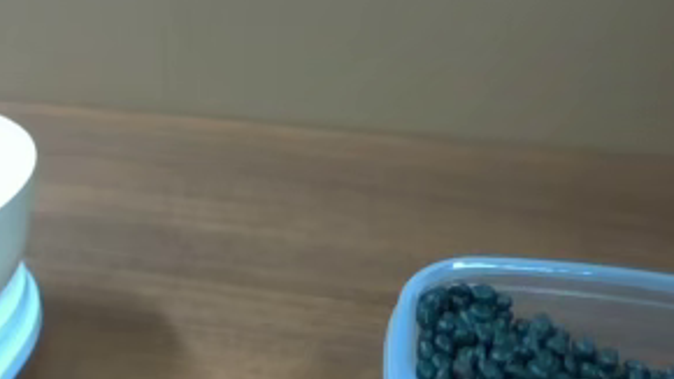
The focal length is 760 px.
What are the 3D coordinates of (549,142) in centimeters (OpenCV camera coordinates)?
(17.4, -3.9, 62.8)

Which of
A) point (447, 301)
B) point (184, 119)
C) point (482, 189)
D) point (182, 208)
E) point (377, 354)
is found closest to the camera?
point (447, 301)

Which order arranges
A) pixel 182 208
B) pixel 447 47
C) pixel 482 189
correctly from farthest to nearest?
pixel 447 47, pixel 482 189, pixel 182 208

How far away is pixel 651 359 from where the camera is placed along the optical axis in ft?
1.098

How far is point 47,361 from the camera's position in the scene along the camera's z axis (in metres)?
0.373

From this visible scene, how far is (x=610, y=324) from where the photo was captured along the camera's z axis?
1.096ft

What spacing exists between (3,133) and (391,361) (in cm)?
22.6

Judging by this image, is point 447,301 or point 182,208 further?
point 182,208

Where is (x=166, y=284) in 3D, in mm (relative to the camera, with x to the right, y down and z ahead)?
(-99, 55, 436)

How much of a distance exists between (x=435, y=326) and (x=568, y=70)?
357 mm

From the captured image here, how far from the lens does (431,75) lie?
0.612 m

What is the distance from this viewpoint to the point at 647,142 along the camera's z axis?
61.9 centimetres

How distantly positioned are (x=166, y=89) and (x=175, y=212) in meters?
0.179

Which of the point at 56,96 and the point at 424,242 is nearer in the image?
the point at 424,242

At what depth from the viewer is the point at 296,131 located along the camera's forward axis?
0.633 m

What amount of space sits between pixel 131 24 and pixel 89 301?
0.288 m

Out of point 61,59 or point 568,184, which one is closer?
point 568,184

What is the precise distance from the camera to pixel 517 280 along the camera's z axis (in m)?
0.335

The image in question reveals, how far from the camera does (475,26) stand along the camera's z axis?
589mm

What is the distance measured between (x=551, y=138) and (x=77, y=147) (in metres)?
0.383

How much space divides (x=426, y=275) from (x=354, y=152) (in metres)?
0.283

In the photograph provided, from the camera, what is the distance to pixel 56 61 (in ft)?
2.118

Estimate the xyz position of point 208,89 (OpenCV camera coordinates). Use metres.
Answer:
(-0.111, -0.086, 0.641)
